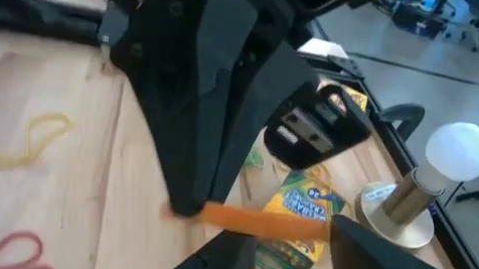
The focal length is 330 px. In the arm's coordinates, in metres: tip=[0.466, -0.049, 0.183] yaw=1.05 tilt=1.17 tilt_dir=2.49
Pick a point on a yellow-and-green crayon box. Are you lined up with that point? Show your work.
Yellow-and-green crayon box: at (304, 198)
Going straight down, the gripper lands: below the picture
Offset right in the picture ≈ 0.083 m
Offset up in the picture ≈ 0.167 m
Picture right, in the arm's axes = (cos(yaw), sin(yaw)) = (cos(1.05), sin(1.05)) = (0.498, 0.867)
Picture up, in the arm's axes = (-sin(yaw), cos(yaw)) = (-0.867, 0.498)
Move = offset right × picture right + offset up × picture up = 0.083 × (0.498, 0.867) + 0.167 × (-0.867, 0.498) = (-0.103, 0.155) m
Target = tip + move = (0.466, -0.049) + (-0.103, 0.155) = (0.363, 0.106) m
Distance to move = √((-0.103)² + 0.155²) = 0.186 m
Lined up (within 0.02 m)? 0.186 ≥ 0.02, so no
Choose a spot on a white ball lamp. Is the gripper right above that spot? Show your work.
White ball lamp: at (393, 214)
Going straight down, the gripper lands: below the picture
Offset right in the picture ≈ 0.192 m
Offset up in the picture ≈ 0.168 m
Picture right, in the arm's axes = (cos(yaw), sin(yaw)) = (cos(1.05), sin(1.05)) = (0.498, 0.867)
Picture up, in the arm's axes = (-sin(yaw), cos(yaw)) = (-0.867, 0.498)
Move = offset right × picture right + offset up × picture up = 0.192 × (0.498, 0.867) + 0.168 × (-0.867, 0.498) = (-0.050, 0.250) m
Target = tip + move = (0.466, -0.049) + (-0.050, 0.250) = (0.416, 0.201) m
Distance to move = √((-0.050)² + 0.250²) = 0.255 m
Lined up (within 0.02 m)? 0.255 ≥ 0.02, so no
